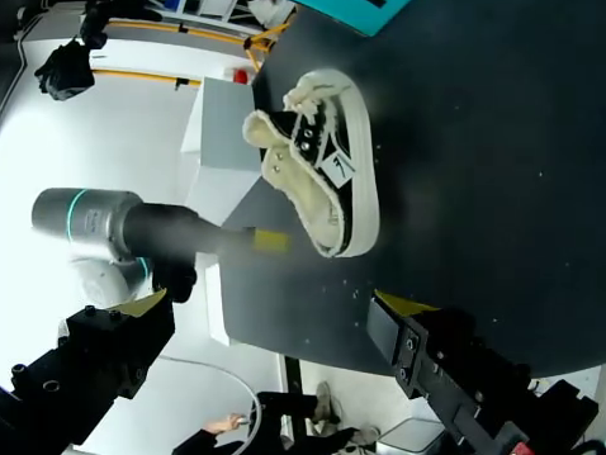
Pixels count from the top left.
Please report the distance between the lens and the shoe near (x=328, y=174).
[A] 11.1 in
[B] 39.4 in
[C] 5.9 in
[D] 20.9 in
[A]
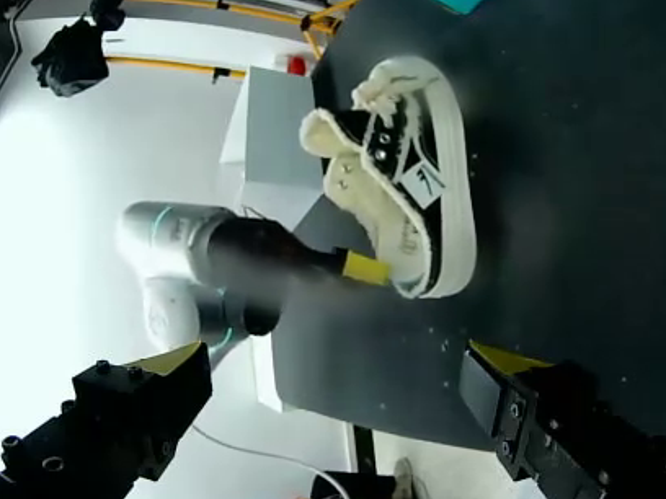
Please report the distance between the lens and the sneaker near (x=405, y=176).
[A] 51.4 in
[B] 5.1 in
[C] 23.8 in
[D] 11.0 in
[D]
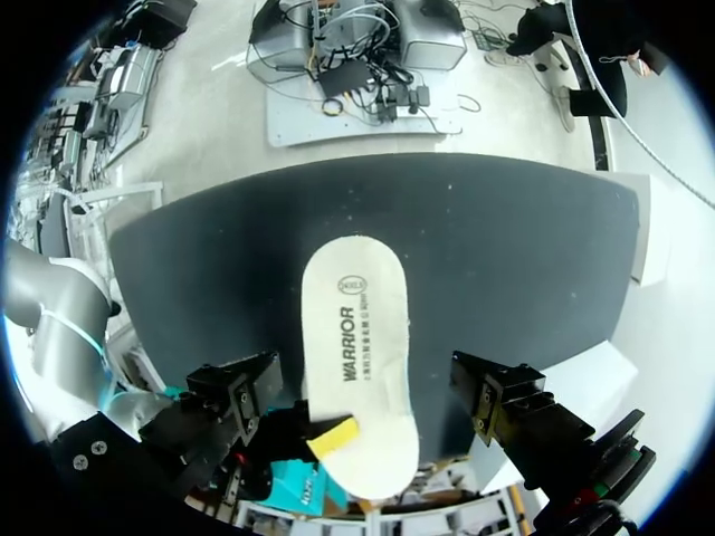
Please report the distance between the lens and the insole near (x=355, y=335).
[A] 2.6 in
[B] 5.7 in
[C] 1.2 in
[B]
